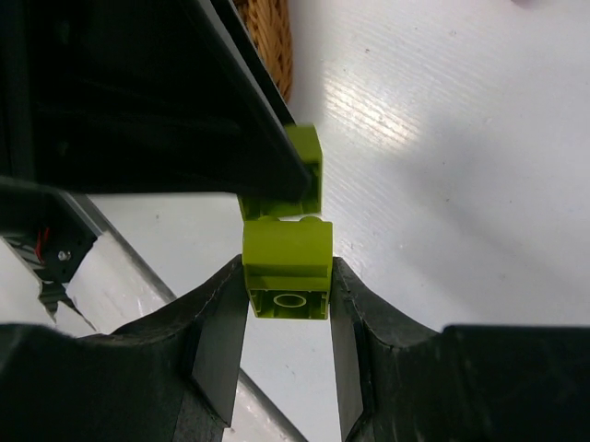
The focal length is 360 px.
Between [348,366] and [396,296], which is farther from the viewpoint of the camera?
[396,296]

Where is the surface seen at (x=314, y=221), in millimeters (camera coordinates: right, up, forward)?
(5, -1, 128)

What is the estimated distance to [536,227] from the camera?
235 millimetres

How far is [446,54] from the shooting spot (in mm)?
263

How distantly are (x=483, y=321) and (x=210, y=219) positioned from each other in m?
0.239

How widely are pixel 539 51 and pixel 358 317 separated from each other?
25.3cm

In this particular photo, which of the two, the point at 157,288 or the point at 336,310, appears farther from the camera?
the point at 157,288

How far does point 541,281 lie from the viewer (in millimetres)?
232

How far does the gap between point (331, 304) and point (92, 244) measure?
0.354 m

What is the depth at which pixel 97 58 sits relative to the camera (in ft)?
0.273

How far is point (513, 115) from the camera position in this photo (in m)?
0.243

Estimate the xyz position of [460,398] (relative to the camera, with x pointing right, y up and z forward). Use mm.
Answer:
(14, -16, 32)

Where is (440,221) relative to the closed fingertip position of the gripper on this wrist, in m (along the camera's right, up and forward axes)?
(0.104, 0.017, 0.109)

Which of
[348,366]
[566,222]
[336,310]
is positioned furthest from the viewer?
[566,222]

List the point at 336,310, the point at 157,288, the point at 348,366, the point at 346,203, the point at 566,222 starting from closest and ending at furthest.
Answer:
1. the point at 348,366
2. the point at 336,310
3. the point at 566,222
4. the point at 346,203
5. the point at 157,288

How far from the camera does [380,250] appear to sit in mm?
275

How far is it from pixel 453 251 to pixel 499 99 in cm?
11.0

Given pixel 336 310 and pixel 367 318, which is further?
pixel 336 310

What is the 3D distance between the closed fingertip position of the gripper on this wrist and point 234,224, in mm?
187

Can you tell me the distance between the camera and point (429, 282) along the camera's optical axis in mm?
260

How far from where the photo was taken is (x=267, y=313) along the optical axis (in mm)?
152

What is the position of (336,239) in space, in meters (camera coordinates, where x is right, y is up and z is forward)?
(0.027, -0.017, 0.289)

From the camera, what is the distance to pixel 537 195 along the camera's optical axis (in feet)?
0.772

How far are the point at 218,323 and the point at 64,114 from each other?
62mm

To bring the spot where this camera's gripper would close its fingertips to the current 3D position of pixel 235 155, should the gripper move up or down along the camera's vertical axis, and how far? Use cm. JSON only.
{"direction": "up", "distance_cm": 3.7}

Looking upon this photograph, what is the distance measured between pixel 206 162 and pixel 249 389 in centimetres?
26.3

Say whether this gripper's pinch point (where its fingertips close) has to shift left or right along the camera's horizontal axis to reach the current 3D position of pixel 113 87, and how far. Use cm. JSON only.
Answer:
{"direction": "left", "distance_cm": 4.1}
